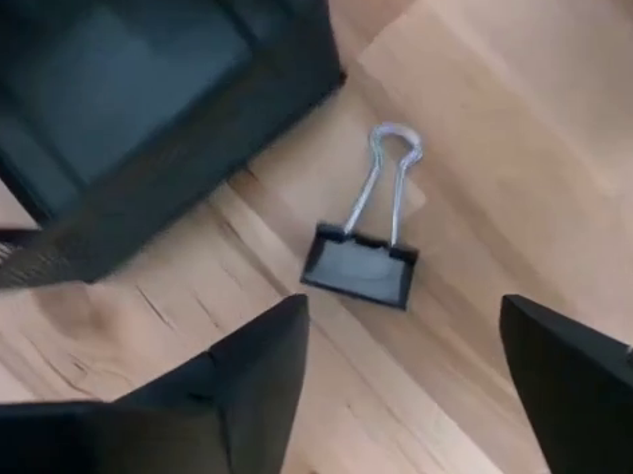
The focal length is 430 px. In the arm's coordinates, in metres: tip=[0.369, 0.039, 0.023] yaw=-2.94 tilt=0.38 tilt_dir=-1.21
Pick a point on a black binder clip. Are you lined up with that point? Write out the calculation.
Black binder clip: pixel (364, 259)
Spot straight below the gripper: (408, 297)
Offset right in the picture ≈ -0.015 m
Offset up in the picture ≈ 0.012 m
Picture right, in the arm's axes = (cos(yaw), sin(yaw)) = (cos(-2.94), sin(-2.94)) = (-0.980, -0.200)
Picture up, in the arm's axes = (-sin(yaw), cos(yaw)) = (0.200, -0.980)
Move = offset right * picture right + offset up * picture up = -0.015 * (-0.980, -0.200) + 0.012 * (0.200, -0.980) = (0.017, -0.009) m
New position = tip + move = (0.369, 0.039) + (0.017, -0.009) = (0.386, 0.030) m
Distance to move = sqrt(0.017^2 + (-0.009)^2) = 0.019 m
Lined up (within 0.02 m)? 0.019 < 0.02, so yes
